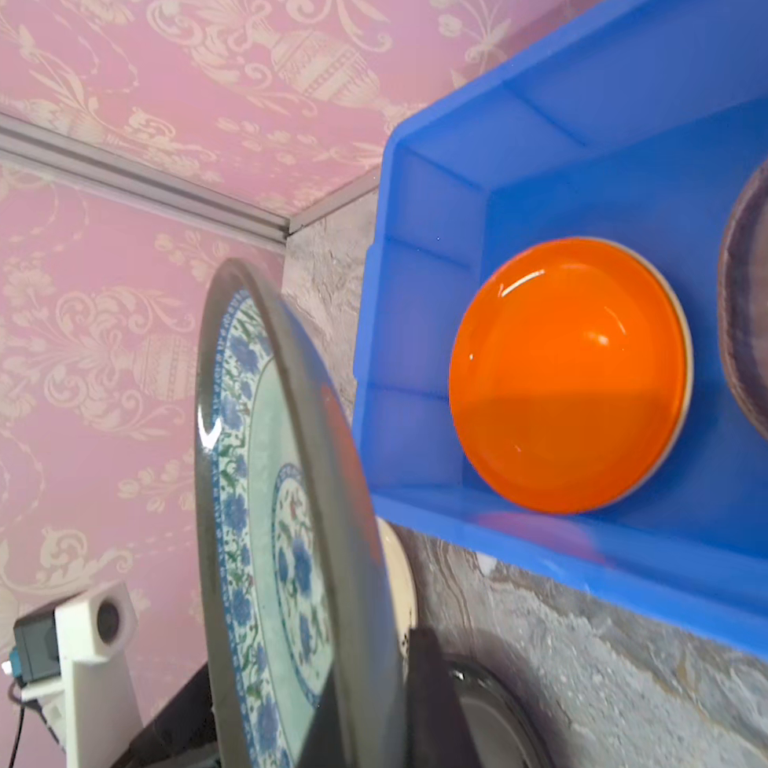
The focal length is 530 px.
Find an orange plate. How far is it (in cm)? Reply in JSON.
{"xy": [569, 387], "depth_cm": 31.8}
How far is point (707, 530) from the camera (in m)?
0.259
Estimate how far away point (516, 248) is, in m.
0.387
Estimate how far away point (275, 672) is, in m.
0.156
